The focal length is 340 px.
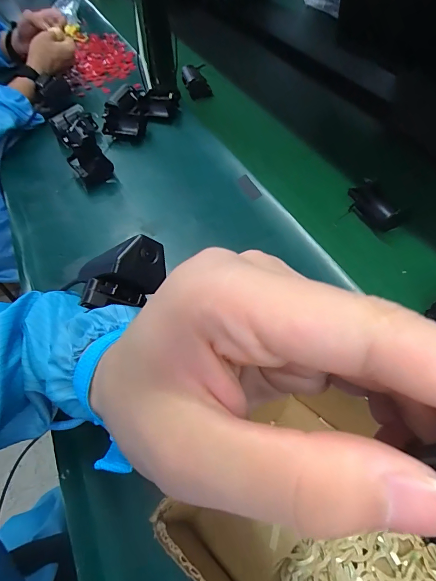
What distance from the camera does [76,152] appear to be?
55.8cm

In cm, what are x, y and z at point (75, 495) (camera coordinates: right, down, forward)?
(-12.7, 18.3, 30.4)

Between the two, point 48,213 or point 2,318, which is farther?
point 48,213

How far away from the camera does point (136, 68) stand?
762mm

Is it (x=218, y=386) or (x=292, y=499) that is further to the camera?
(x=218, y=386)

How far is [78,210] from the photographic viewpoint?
0.524 m

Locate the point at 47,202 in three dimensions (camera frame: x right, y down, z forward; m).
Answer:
(-0.267, -0.138, 0.535)

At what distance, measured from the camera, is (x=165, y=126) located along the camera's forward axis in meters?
0.626

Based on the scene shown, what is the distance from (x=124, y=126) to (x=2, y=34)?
493 millimetres

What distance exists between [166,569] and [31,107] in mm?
761

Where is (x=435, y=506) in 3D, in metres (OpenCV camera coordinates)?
(0.041, 0.040, 0.064)

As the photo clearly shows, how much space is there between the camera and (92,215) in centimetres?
51.2

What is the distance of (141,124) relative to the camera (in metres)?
0.599

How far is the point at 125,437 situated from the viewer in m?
0.094

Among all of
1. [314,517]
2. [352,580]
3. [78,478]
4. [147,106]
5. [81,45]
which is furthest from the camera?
[81,45]

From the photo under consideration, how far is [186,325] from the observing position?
0.270 feet

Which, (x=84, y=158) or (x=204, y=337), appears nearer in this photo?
(x=204, y=337)

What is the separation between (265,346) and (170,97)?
0.654m

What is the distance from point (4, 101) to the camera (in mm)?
615

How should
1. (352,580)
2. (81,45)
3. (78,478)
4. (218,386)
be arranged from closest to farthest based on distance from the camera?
(218,386), (352,580), (78,478), (81,45)

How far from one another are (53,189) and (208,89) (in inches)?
15.48

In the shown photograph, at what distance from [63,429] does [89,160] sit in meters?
0.411

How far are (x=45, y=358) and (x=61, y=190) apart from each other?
15.04 inches
